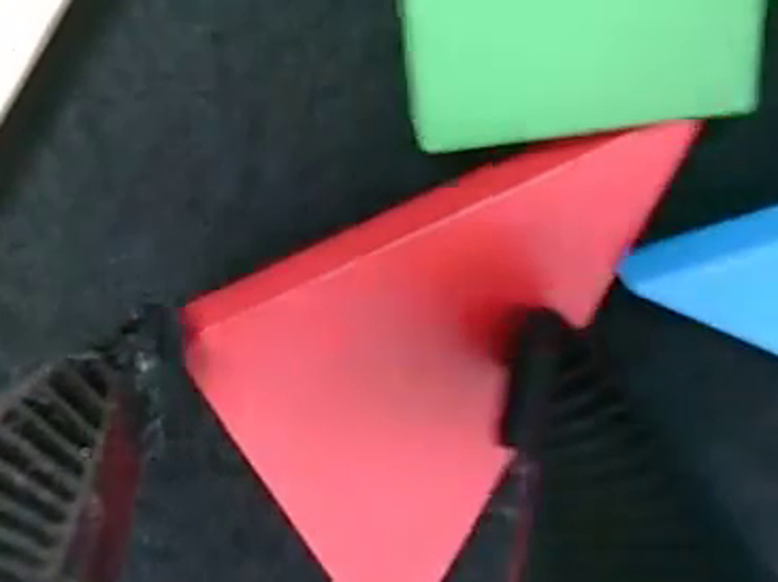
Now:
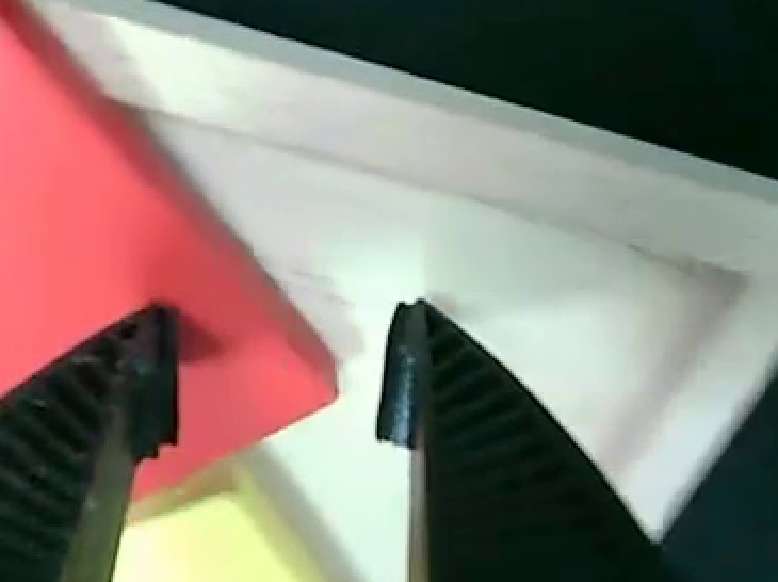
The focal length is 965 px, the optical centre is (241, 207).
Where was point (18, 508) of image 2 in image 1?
on the gripper
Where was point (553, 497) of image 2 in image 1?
on the gripper
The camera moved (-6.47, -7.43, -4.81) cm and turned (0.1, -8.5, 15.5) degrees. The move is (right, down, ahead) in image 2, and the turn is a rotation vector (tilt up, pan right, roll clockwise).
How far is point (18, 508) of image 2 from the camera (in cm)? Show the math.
In image 1: it moves with the camera, so can't triangulate
Depth by eye: about 9.4 cm
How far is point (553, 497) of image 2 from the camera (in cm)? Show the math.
In image 1: it moves with the camera, so can't triangulate
Depth by eye: about 9.4 cm
